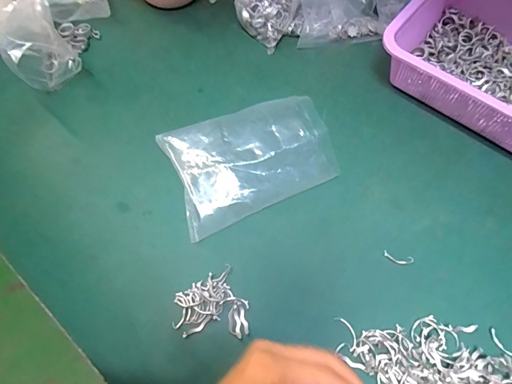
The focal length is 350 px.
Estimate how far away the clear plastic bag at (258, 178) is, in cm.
42.1
